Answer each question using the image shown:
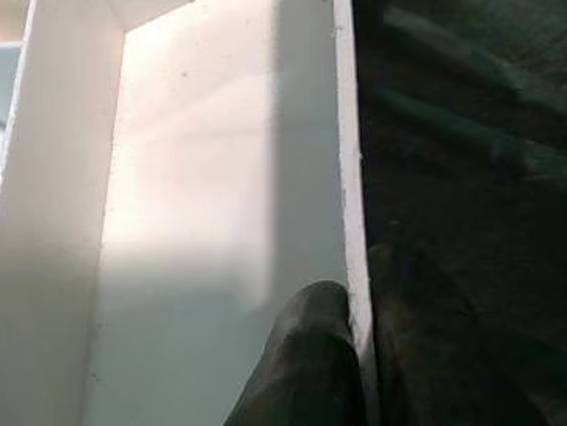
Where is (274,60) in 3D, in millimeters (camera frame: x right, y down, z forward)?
(-2, -43, 180)

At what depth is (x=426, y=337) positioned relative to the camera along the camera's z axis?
0.070m

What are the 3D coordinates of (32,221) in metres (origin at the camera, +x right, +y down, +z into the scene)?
(-0.060, 0.002, 0.152)

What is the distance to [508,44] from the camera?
180 mm

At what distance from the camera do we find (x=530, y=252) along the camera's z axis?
143mm

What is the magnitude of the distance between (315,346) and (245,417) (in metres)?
0.011

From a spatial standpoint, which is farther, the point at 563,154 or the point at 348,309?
the point at 563,154

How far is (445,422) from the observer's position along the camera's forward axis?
60mm

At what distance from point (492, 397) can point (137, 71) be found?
16.2 cm

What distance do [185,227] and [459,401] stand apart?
0.346 ft

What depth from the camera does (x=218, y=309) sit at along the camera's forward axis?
0.476ft

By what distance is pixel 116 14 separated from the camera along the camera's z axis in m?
0.206

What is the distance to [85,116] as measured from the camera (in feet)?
0.579

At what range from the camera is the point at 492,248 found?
5.74 inches

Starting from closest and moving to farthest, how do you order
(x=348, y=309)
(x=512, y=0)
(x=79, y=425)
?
(x=348, y=309) → (x=79, y=425) → (x=512, y=0)

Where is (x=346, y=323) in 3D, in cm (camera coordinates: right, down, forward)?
(0.8, 1.3, 7.7)

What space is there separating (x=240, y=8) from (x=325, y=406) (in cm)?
15.8

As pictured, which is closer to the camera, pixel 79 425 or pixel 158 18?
pixel 79 425

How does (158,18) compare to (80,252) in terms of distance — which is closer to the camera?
(80,252)

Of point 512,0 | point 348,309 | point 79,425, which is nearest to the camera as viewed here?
point 348,309

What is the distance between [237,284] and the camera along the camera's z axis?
146mm

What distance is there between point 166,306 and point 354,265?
7.4cm
